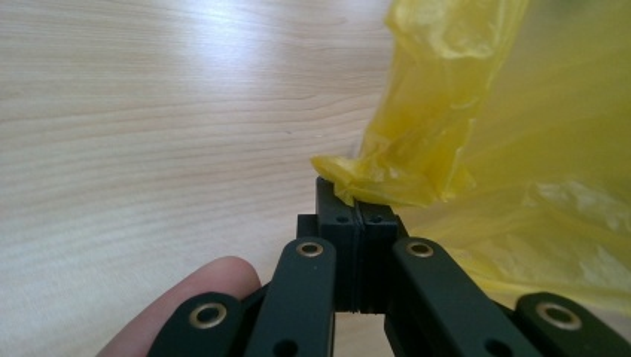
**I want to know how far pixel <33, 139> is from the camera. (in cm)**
Approximately 14.3 cm.

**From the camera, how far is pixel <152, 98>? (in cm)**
Approximately 17.5 cm.

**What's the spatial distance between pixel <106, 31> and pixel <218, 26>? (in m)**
Approximately 0.069 m.

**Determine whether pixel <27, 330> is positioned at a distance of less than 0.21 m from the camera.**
Yes.

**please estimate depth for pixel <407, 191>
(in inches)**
Approximately 4.0 in.

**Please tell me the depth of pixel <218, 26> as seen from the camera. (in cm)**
Approximately 22.7 cm.

